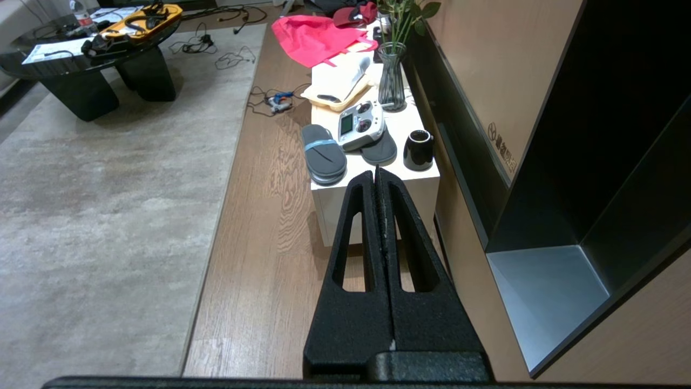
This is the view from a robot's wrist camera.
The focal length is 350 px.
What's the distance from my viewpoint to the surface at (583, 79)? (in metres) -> Looks like 0.562 metres.
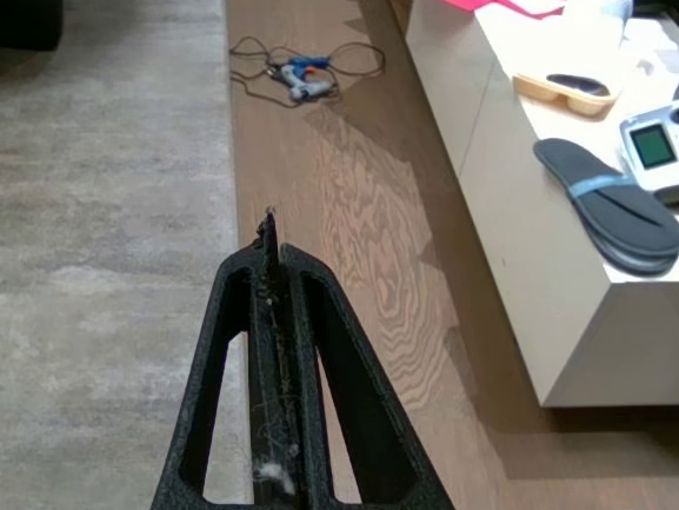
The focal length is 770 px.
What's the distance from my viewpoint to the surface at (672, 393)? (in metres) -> Looks like 1.300 metres.
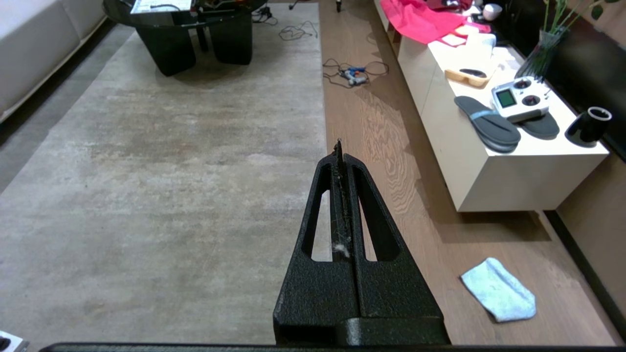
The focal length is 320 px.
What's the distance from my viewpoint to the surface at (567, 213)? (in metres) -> Looks like 1.191 metres.
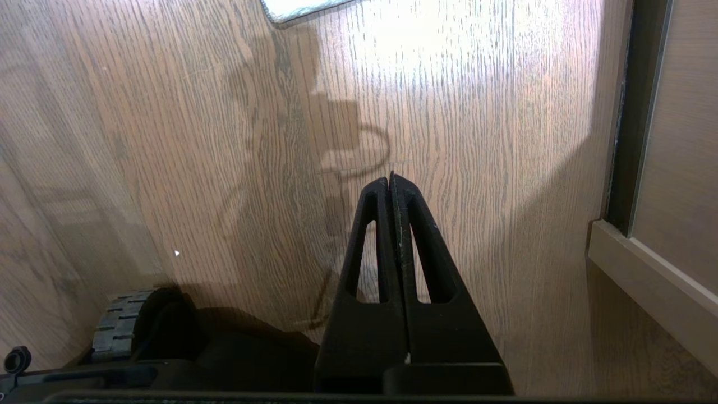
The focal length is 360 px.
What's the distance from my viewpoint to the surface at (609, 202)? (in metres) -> Looks like 0.474 metres.
